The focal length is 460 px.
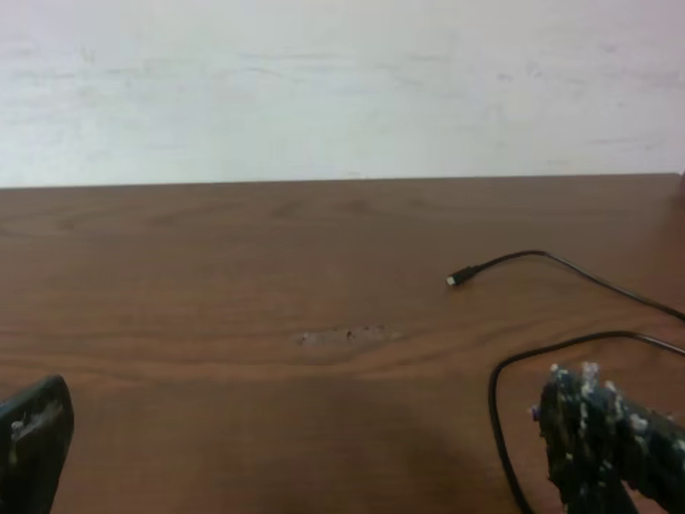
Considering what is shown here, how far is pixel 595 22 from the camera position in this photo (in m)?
0.56

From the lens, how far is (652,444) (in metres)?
0.07

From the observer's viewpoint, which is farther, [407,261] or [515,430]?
[407,261]

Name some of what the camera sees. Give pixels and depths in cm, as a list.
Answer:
- plain white wall [273,86]: 54.3 cm

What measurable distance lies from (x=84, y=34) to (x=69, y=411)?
0.53m

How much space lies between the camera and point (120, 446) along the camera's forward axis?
0.875 ft

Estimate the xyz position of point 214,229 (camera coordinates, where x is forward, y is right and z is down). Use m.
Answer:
(0.492, -0.139, -0.030)

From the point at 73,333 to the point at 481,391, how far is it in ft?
1.01

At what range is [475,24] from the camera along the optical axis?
544 mm

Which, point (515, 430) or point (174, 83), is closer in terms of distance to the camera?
point (515, 430)

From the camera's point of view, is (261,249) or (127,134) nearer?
(261,249)

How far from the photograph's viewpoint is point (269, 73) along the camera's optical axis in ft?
1.76

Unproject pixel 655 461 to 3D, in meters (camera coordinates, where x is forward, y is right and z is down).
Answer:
(0.068, 0.043, 0.029)

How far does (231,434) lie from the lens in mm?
280

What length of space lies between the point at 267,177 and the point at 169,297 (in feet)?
0.85

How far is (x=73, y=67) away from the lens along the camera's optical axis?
0.50 meters

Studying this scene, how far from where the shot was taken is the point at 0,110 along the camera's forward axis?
511mm

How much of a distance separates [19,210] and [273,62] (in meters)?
0.35
